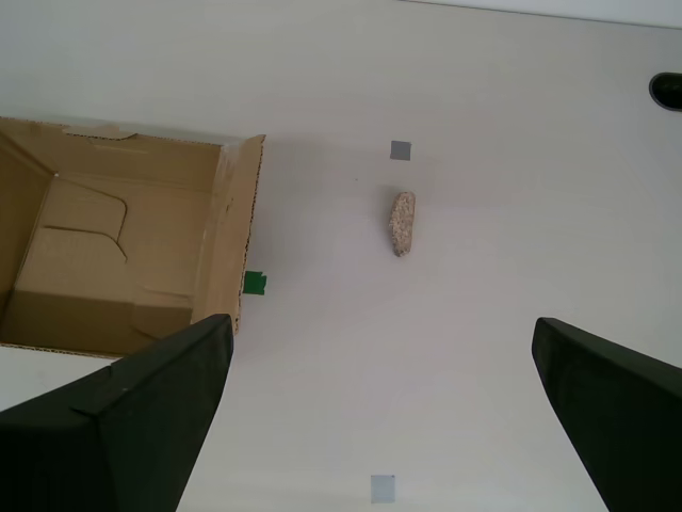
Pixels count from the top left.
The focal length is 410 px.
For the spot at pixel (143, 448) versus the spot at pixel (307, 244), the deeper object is the spot at pixel (307, 244).
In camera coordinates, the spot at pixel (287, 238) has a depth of 477 millimetres.
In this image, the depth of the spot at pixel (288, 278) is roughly 464 millimetres.
